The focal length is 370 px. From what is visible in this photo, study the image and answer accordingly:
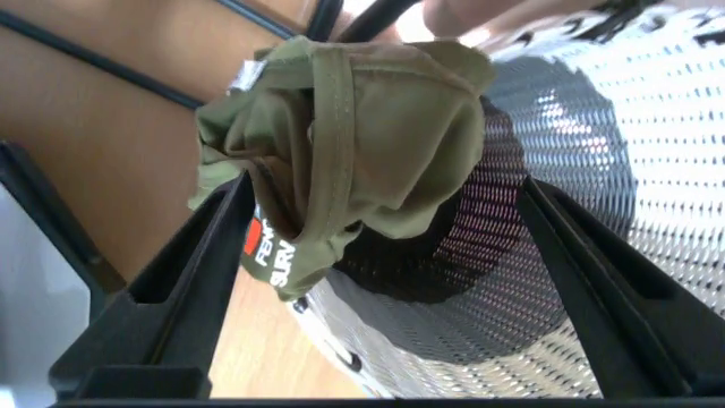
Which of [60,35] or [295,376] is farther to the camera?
[295,376]

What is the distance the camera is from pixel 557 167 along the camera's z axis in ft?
1.760

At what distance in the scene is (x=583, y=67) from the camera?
0.391m

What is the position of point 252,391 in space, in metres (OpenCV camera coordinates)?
(-0.185, 0.312, 0.620)

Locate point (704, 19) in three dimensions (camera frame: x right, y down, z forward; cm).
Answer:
(24.6, -13.5, 25.9)

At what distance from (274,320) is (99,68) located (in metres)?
0.443

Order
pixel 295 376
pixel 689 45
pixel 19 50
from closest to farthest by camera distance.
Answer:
1. pixel 689 45
2. pixel 19 50
3. pixel 295 376

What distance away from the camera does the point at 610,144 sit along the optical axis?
0.458 metres

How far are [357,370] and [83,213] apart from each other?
0.501m

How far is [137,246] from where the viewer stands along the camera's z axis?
0.536 m

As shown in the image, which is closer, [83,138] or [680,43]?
[680,43]

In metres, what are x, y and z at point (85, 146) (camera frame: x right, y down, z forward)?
(-0.374, -0.083, 0.491)

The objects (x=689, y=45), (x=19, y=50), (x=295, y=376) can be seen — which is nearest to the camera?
(x=689, y=45)

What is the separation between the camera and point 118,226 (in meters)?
0.523

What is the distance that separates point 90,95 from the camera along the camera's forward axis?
18.96 inches

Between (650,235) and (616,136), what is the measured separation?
0.441 ft

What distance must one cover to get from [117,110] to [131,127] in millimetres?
28

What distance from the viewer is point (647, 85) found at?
1.188 feet

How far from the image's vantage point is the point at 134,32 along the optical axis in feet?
1.577

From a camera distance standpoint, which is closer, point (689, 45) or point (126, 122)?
point (689, 45)

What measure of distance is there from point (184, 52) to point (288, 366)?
518 millimetres

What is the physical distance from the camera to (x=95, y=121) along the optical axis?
1.606ft

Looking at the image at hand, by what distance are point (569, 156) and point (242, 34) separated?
496 mm
